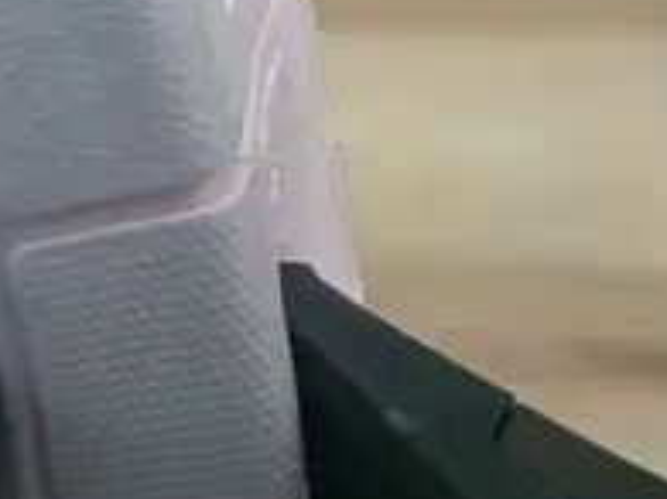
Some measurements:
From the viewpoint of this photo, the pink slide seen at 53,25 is 7 centimetres away.
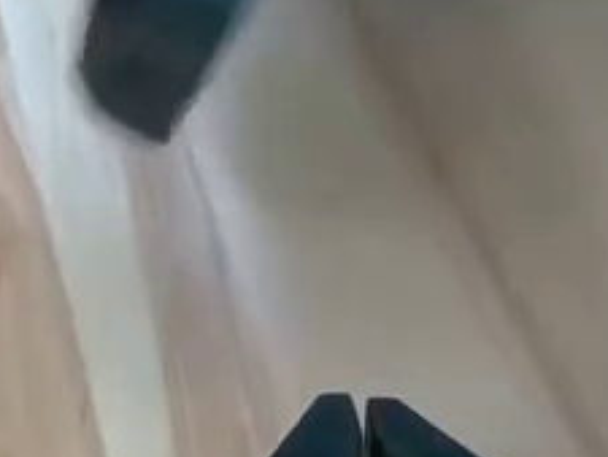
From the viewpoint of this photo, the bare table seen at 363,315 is 20 centimetres away.
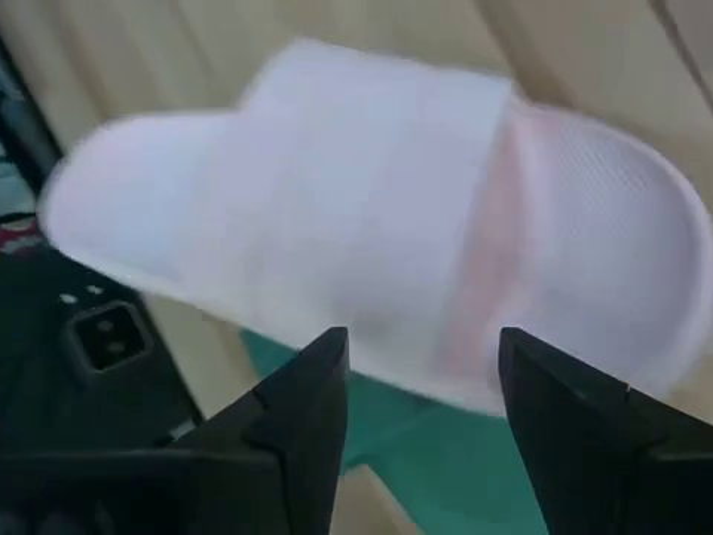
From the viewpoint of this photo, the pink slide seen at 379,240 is 13 centimetres away.
